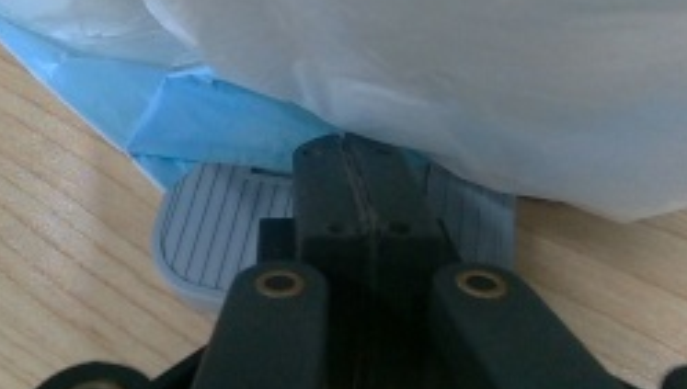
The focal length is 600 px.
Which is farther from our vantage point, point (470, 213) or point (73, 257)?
point (73, 257)

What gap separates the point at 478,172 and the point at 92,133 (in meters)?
0.096

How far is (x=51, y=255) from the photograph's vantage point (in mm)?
125

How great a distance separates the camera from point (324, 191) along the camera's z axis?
0.284 ft

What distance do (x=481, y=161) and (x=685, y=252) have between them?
0.170ft

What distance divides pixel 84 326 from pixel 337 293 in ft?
0.213

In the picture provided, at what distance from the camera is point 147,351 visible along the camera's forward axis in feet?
0.374

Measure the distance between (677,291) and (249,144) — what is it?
0.087 metres

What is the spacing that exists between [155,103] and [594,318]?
0.090m

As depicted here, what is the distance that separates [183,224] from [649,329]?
0.090 meters

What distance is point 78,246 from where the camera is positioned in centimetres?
12.6

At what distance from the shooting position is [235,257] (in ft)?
0.341

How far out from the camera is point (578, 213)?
13.1 cm

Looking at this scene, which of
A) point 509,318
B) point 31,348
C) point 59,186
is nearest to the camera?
point 509,318

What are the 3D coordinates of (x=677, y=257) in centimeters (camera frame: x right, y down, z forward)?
(6.6, 1.2, 12.5)

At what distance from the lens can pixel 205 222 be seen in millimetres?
115

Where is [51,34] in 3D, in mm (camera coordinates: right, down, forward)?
(-49, -27, 96)

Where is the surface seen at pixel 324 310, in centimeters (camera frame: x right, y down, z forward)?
(-0.2, 1.3, 6.7)

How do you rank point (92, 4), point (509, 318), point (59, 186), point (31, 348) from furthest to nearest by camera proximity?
1. point (59, 186)
2. point (31, 348)
3. point (92, 4)
4. point (509, 318)

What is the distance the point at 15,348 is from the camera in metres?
0.114

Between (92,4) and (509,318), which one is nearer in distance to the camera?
(509,318)

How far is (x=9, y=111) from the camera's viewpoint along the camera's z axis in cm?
14.7

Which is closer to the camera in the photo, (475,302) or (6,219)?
(475,302)
